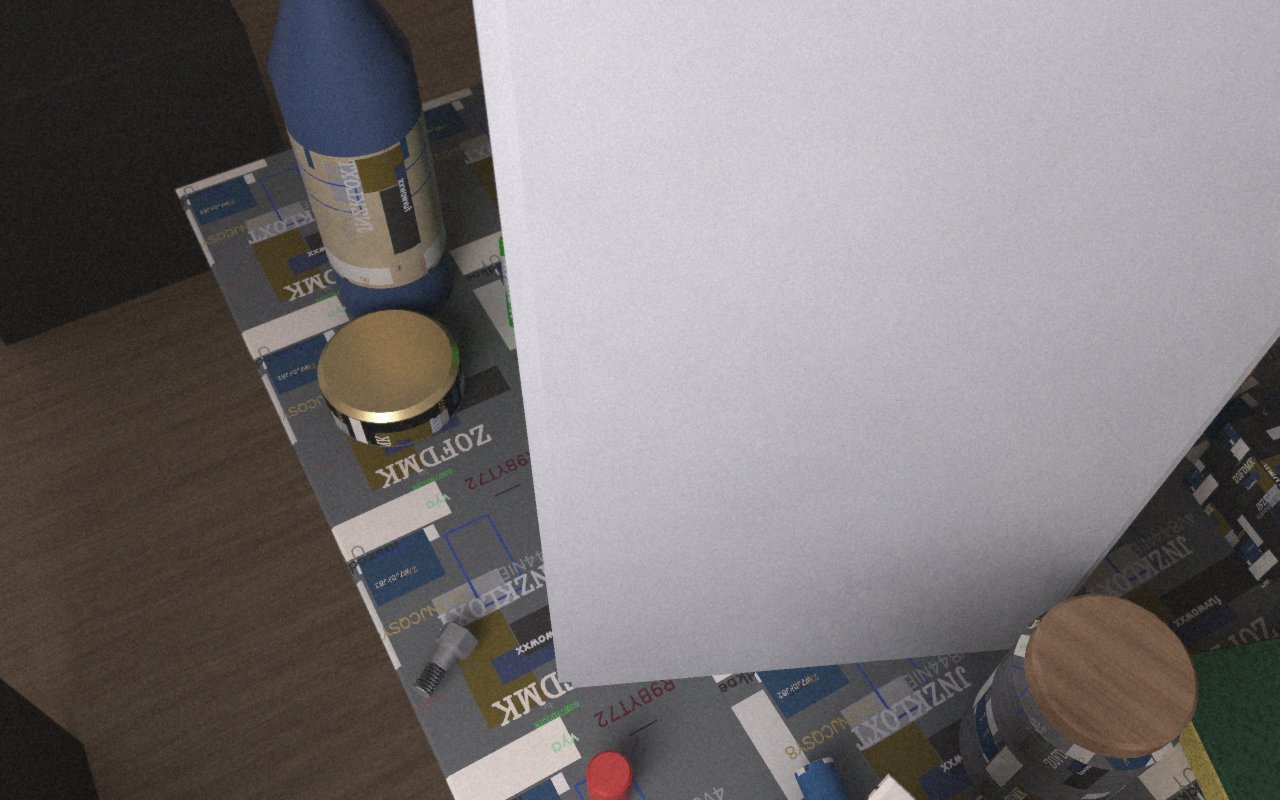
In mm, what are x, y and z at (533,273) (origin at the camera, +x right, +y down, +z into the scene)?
(-31, -36, 322)

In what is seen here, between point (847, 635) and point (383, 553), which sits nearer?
point (847, 635)

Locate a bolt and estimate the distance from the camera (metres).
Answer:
(445,656), 0.593 metres

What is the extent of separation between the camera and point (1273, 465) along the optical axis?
60.9 cm

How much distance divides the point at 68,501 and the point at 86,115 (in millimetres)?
508

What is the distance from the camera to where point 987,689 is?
1.781 ft

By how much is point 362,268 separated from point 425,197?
0.06 meters

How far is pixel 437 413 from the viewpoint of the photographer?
0.67m

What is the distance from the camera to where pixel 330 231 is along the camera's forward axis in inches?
26.35

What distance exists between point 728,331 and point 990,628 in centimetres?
31.4

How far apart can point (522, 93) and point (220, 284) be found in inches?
21.57

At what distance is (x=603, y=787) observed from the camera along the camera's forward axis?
0.54m

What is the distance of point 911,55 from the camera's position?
0.27 meters

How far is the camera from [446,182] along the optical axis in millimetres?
810

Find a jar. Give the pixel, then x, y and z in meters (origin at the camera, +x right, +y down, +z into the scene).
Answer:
(1079,704), at (0.185, 0.128, 0.473)

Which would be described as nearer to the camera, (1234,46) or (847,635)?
(1234,46)

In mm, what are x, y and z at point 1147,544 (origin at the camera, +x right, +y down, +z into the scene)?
(295, 84, 653)

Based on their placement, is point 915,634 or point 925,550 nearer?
point 925,550

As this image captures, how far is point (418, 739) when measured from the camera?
1.33 meters
